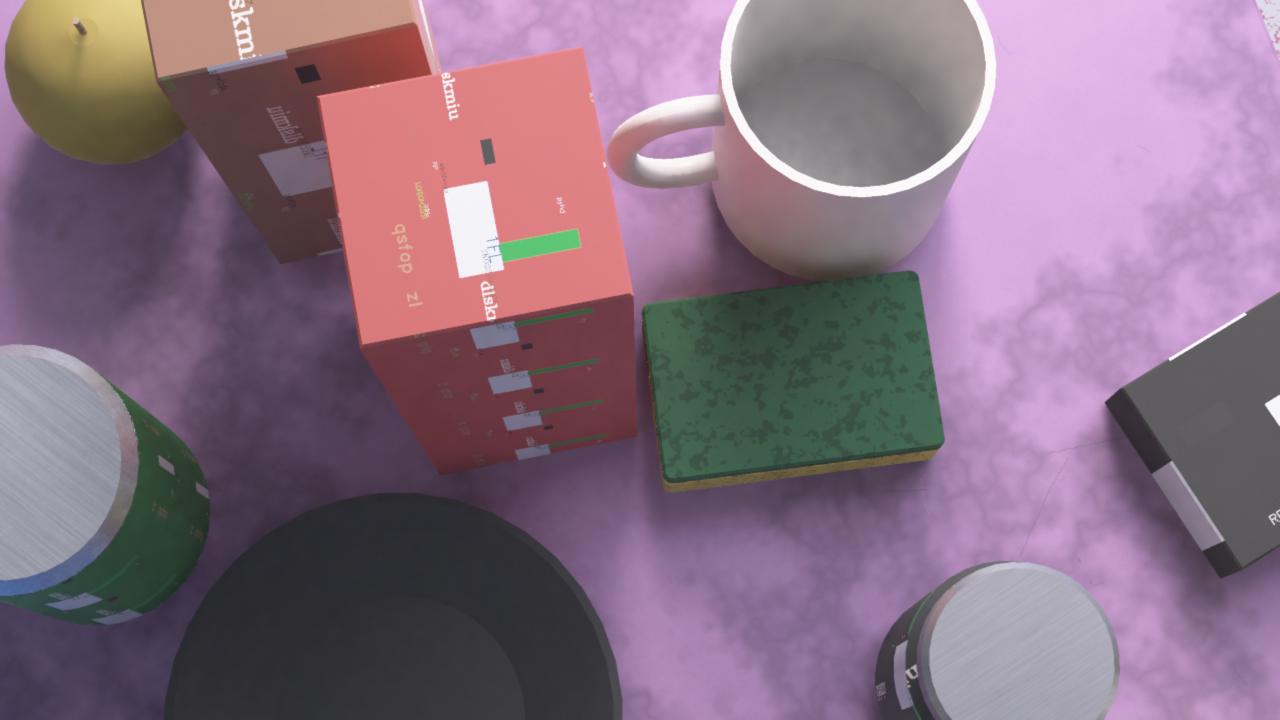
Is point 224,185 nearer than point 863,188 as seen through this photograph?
No

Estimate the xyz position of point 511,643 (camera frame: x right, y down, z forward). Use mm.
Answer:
(-43, 94, 693)

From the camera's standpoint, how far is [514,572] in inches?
27.10

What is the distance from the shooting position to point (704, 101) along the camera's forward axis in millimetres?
644

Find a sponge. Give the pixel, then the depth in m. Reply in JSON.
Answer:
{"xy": [791, 381], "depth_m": 0.689}

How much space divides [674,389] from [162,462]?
6.59 inches

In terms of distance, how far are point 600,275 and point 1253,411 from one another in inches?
10.86

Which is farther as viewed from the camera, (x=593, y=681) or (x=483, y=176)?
(x=593, y=681)

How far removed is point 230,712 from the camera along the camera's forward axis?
26.91 inches

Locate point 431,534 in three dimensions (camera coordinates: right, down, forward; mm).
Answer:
(-69, 58, 691)

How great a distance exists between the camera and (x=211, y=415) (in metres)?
0.72

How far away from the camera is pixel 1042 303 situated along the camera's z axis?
2.372ft

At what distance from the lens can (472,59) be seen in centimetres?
74.2

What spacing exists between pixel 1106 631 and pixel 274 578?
0.27 metres

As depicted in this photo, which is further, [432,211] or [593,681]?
[593,681]

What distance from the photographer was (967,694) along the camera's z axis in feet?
1.93

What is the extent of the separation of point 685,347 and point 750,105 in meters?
0.10

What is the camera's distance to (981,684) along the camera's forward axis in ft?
1.93

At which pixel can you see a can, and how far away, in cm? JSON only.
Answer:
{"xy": [90, 494], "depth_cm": 59.9}
